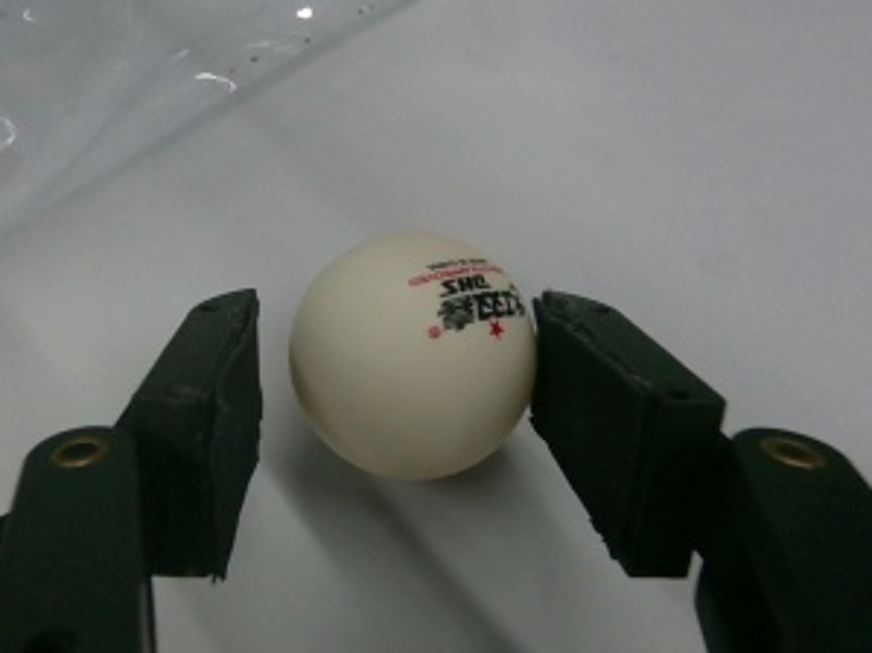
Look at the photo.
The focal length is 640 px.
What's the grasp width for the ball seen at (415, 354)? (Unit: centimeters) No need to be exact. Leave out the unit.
3
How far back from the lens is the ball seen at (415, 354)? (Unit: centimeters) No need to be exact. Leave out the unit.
8
